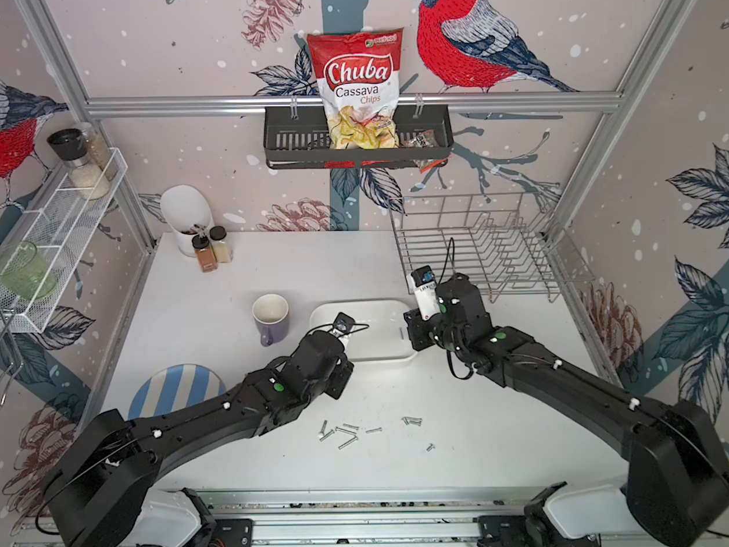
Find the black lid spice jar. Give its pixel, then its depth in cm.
(71, 145), 79.9 cm
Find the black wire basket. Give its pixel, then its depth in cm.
(293, 139), 95.3 cm
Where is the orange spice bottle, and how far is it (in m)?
(208, 260), 1.130 m
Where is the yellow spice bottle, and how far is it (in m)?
(224, 252), 1.147 m
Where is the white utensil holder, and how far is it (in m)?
(189, 211), 1.129 m
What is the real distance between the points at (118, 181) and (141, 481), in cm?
69.4
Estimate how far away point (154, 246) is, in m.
1.259
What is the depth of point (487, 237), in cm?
114.8
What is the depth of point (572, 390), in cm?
51.6
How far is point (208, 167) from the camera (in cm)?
112.1
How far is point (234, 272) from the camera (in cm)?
117.5
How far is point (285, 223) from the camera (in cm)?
125.0
